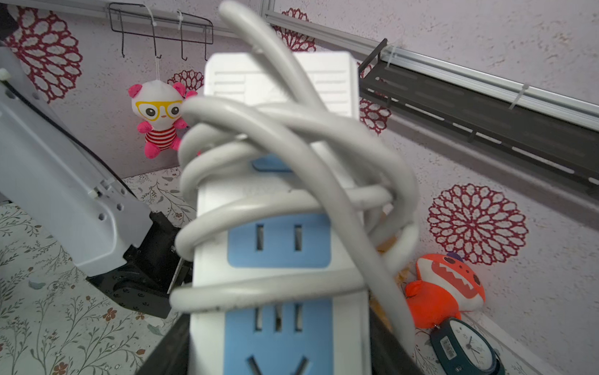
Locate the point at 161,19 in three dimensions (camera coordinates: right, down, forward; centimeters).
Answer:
(-33.6, -38.1, 55.7)

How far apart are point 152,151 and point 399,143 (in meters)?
0.666

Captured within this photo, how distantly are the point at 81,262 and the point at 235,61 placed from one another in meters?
0.246

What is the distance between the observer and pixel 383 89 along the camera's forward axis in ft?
1.674

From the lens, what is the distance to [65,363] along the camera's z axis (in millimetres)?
315

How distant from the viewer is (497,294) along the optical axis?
0.573m

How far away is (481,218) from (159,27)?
852 mm

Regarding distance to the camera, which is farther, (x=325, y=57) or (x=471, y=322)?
(x=471, y=322)

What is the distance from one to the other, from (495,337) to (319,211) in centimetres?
70.4

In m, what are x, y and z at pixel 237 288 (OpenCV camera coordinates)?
(-0.018, 0.027, 0.071)

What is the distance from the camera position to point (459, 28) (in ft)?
1.603

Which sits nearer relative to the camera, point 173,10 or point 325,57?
point 325,57

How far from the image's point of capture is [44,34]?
1.452 feet

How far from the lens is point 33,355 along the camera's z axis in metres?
0.311

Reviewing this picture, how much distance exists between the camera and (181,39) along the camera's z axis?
2.028 feet

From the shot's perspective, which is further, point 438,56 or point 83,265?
point 438,56

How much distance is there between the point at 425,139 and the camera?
0.587 metres

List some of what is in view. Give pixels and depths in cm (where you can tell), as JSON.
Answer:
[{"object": "white plug", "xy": [280, 79], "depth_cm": 8.0}, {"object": "cord", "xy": [265, 283]}, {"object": "power strip", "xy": [278, 240]}]
